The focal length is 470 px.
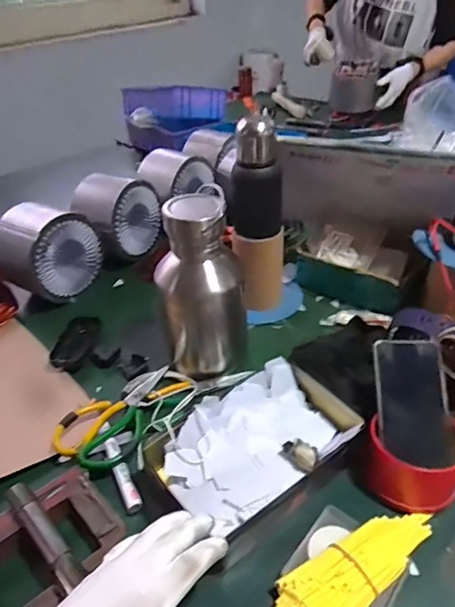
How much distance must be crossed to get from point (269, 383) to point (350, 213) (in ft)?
1.34

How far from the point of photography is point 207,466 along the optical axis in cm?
51.3

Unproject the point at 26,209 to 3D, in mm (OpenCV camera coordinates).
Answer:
(-342, -161, 816)

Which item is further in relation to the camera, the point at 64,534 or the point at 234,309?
the point at 234,309

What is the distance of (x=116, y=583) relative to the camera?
0.34 m

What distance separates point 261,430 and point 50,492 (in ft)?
0.80

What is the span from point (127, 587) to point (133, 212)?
724 mm

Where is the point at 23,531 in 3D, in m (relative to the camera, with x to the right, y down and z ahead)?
(-0.208, 0.233, 0.478)

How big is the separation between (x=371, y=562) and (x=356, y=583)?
2.6 cm

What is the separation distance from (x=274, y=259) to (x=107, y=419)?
0.35 meters

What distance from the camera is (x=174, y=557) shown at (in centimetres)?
35.5

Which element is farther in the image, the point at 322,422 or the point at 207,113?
the point at 207,113

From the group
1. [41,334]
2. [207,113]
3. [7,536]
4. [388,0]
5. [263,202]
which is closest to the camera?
[7,536]

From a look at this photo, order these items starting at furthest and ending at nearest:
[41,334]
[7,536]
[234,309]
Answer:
[41,334] → [234,309] → [7,536]

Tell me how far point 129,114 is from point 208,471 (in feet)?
4.05

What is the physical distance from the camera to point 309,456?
0.51 meters

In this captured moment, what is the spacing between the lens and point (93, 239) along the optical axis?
0.88 meters

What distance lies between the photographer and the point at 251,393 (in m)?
0.57

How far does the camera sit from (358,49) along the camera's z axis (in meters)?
1.75

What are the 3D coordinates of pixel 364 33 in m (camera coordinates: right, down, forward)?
(0.497, -0.975, 1.715)

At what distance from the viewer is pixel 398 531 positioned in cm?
46.5

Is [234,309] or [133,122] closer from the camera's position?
[234,309]

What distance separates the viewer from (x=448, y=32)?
1643 mm
